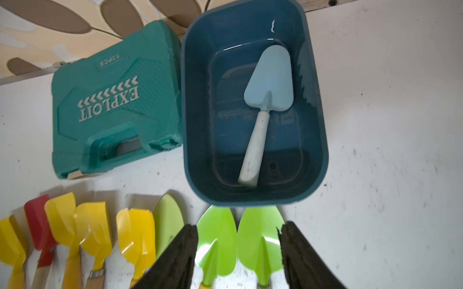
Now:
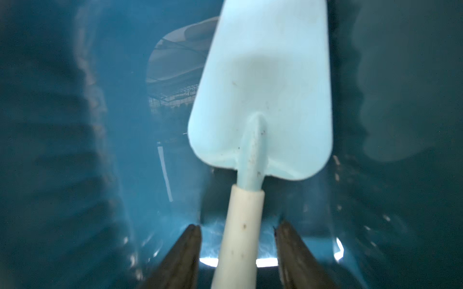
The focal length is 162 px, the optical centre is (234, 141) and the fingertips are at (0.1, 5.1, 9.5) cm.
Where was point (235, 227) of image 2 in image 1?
[259, 121]
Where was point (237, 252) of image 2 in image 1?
[259, 128]
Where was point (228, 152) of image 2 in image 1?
[256, 102]
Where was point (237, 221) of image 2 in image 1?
[260, 120]
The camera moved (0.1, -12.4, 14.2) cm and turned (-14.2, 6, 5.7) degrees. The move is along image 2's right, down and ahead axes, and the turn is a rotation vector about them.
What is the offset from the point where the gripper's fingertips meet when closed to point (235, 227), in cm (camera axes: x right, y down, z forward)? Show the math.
Match in image 1: (259, 121)
Lens distortion: small
Without the rotation = (259, 121) rotated by (14.2, -6, -5.7) degrees = (239, 77)
Disparity in y = 77 − 227 = -150 px
Pixels from centre = 77 − 141 = -64 px
Depth = (focal length × move down − pixels from centre × move ahead) / disparity = (162 × (-12.4) − (-64) × 14.2) / (-150) = (-2008.8 − (-908.8)) / (-150) = -1100 / (-150) = 7.3 cm
Right of the camera ≈ 0.0 cm
Down from the camera ≈ 3.6 cm
From the fingertips = (right, down, depth) − fingertips = (0.0, 3.6, 7.3) − (0.1, 5.1, 9.5) = (-0.1, -1.5, -2.2) cm
Would closing now pinch that exact spot? no
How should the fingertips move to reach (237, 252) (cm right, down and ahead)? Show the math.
Match in image 1: (259, 128)
Lens distortion: small
Without the rotation = (259, 128) rotated by (14.2, -6, -5.7) degrees = (239, 85)
Disparity in y = 85 − 252 = -167 px
Pixels from centre = 85 − 141 = -56 px
Depth = (focal length × move down − pixels from centre × move ahead) / disparity = (162 × (-12.4) − (-56) × 14.2) / (-167) = (-2008.8 − (-795.2)) / (-167) = -1213.6 / (-167) = 7.3 cm
Right of the camera ≈ 0.1 cm
Down from the camera ≈ 4.7 cm
From the fingertips = (right, down, depth) − fingertips = (0.1, 4.7, 7.3) − (0.1, 5.1, 9.5) = (0.0, -0.4, -2.2) cm
Would closing now pinch that exact spot? maybe
